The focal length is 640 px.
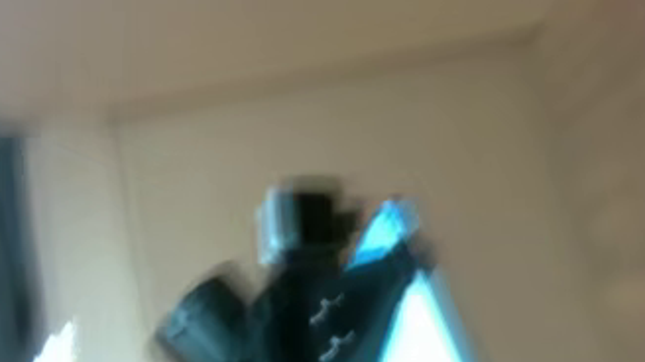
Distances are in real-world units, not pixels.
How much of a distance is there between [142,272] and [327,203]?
645mm

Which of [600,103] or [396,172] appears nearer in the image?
[600,103]

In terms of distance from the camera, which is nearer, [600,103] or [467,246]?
[600,103]

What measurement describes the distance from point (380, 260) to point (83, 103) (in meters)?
0.701

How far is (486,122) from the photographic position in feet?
3.157

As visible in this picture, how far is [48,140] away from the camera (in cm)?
100.7

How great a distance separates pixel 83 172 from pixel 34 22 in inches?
13.64

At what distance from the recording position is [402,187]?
3.122ft

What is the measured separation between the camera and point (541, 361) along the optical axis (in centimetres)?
89.2

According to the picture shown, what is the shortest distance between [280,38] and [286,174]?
231mm

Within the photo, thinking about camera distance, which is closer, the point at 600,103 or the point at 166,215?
the point at 600,103

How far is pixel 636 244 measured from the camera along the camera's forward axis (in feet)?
2.530

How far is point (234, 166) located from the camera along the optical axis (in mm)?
979

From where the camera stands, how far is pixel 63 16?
26.92 inches

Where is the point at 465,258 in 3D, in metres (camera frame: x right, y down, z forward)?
(0.214, 0.116, 0.927)

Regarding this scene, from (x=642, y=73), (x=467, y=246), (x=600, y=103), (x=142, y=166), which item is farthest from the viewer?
(x=142, y=166)

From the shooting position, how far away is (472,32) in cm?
90.5

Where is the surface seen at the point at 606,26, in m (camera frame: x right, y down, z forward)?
(0.341, -0.186, 0.742)

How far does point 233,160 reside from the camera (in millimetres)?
981

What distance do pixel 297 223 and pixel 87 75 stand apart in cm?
53.6

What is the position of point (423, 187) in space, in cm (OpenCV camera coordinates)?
(15.4, 1.1, 94.9)

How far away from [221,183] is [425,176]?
303 mm

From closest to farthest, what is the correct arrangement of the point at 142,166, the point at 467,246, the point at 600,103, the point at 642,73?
the point at 642,73 < the point at 600,103 < the point at 467,246 < the point at 142,166
